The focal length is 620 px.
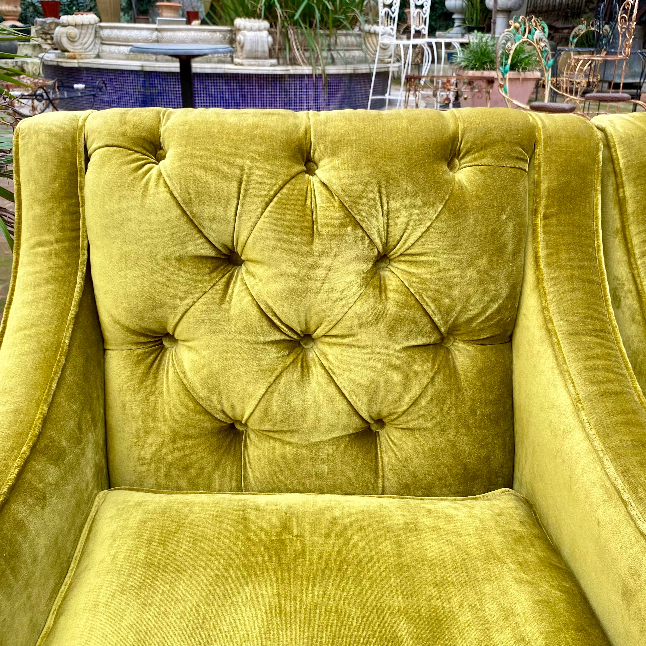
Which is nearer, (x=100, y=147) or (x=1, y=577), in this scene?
(x=1, y=577)

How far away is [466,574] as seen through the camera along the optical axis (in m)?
0.78

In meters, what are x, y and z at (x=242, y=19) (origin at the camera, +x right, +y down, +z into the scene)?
(-0.55, -2.09, 4.29)

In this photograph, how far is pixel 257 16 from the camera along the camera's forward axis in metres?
4.39

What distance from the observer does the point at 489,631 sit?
0.71m

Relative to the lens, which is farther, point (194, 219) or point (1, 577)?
point (194, 219)

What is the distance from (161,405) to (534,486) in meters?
0.59

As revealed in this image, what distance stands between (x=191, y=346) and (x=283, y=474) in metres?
0.25

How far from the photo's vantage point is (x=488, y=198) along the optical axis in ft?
3.19

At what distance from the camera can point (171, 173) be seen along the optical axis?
3.10 ft

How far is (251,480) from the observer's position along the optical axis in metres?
1.01

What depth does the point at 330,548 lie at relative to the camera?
2.66 ft

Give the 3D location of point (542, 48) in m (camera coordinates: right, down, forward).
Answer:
(1.39, -1.74, 3.95)

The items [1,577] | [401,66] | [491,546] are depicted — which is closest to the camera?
[1,577]

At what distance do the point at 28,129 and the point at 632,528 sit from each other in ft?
3.30

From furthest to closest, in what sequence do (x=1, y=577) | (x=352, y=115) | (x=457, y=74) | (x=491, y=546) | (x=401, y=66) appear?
(x=401, y=66) > (x=457, y=74) > (x=352, y=115) > (x=491, y=546) > (x=1, y=577)

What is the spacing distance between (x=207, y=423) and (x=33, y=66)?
637 cm

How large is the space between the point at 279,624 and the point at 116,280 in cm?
55

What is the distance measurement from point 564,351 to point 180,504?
23.7 inches

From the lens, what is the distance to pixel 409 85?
4.75m

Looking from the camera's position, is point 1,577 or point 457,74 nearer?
point 1,577

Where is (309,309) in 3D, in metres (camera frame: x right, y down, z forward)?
(-0.02, -0.02, 0.98)

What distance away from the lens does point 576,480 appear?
833 mm
